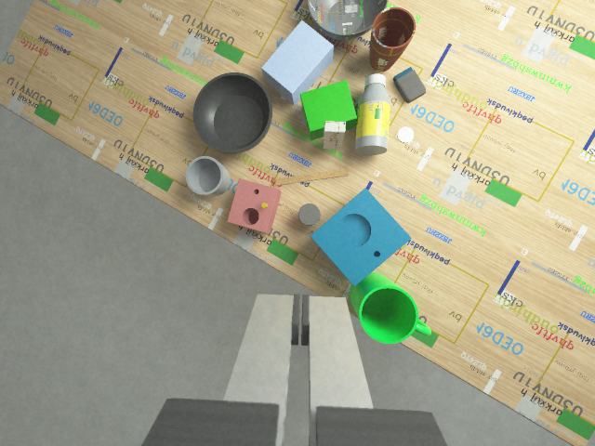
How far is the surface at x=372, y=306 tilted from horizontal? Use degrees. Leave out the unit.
0
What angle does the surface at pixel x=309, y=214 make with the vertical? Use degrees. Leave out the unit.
90
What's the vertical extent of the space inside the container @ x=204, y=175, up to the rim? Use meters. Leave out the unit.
0.031
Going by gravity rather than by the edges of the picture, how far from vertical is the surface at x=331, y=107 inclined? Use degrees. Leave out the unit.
90
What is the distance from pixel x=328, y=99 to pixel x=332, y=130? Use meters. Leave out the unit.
0.069
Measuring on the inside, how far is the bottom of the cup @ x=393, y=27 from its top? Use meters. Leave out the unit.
0.062
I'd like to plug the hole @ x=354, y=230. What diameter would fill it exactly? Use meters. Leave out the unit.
0.047
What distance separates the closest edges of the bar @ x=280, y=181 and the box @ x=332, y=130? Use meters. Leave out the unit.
0.033
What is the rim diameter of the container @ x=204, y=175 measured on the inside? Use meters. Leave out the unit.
0.053
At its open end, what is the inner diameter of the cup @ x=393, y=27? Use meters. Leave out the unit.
0.052
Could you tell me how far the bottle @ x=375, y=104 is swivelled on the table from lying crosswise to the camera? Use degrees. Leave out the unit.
86
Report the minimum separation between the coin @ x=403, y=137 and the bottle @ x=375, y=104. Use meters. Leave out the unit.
0.025
